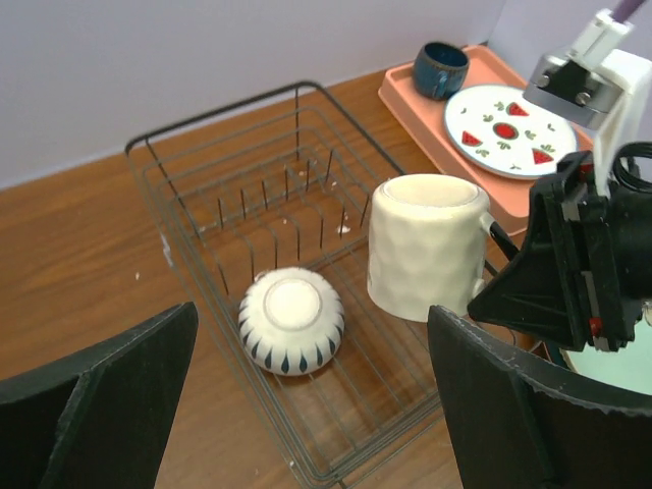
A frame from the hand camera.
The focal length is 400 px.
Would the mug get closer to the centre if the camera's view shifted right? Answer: yes
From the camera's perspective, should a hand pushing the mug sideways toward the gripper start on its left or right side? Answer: right
